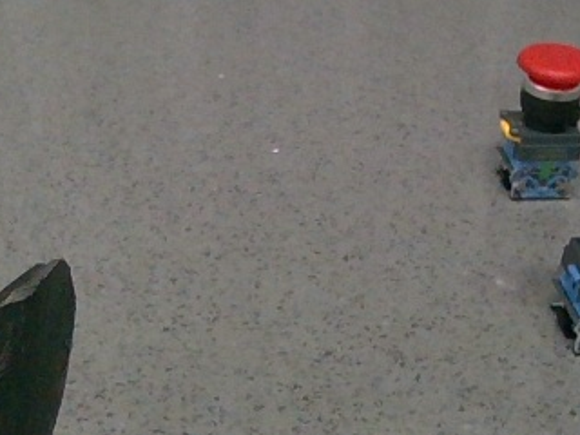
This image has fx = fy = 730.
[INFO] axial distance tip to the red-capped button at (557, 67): 23.9 centimeters
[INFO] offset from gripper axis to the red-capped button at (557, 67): 11.9 centimeters to the right, 8.5 centimeters down
